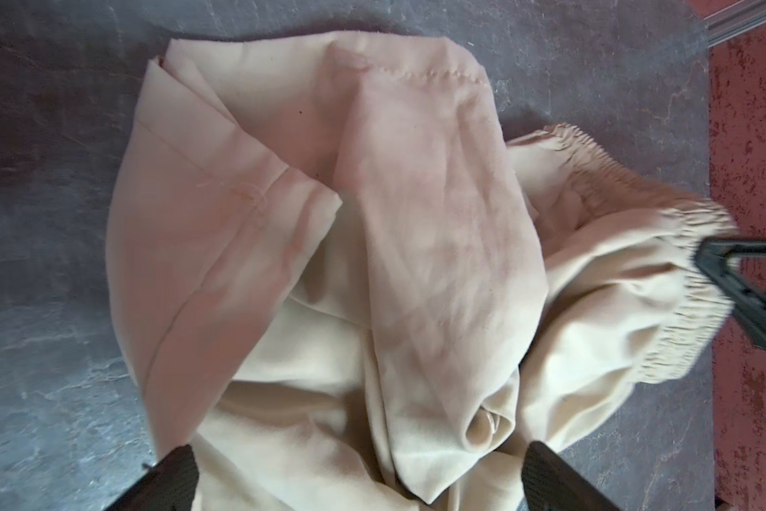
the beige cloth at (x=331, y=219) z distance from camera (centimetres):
13
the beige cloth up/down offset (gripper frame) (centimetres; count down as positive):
-5
